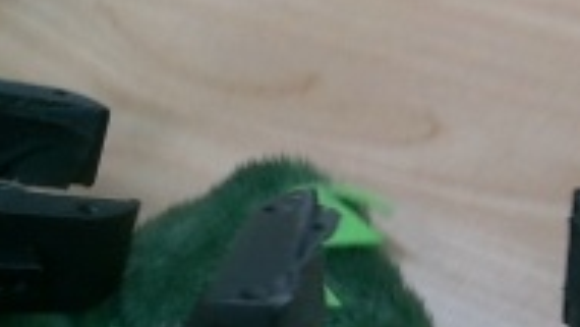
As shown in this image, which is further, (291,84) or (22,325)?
(291,84)

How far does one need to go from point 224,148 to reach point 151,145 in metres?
0.02

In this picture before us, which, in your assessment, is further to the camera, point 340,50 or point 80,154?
point 340,50

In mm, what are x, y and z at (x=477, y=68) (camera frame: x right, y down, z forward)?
(53, -27, 182)

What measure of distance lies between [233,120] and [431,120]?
0.06m

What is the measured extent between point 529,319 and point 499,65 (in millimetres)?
75

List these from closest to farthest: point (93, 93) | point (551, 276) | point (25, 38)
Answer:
point (551, 276), point (93, 93), point (25, 38)

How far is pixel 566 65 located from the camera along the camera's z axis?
17.3 cm

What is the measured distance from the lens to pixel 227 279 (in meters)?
0.07

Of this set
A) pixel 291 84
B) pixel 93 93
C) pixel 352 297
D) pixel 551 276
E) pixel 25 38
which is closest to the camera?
pixel 352 297

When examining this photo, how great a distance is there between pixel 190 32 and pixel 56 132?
7.4cm

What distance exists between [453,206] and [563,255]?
0.095 ft

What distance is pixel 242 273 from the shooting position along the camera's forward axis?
0.07 metres

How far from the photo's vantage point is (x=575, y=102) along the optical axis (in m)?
0.17

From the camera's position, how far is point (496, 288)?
14.2cm

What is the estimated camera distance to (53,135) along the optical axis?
0.553 feet

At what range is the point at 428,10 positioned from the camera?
20.1 cm

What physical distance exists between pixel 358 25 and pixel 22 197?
0.11m

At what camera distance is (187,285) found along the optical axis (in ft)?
0.47

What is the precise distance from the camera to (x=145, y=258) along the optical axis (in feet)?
0.50

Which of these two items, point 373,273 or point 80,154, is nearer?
point 373,273

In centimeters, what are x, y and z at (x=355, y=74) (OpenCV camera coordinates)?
(2.0, -2.6, 19.4)

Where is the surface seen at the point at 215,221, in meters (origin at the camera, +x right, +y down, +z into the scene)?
(-0.016, 0.013, 0.151)
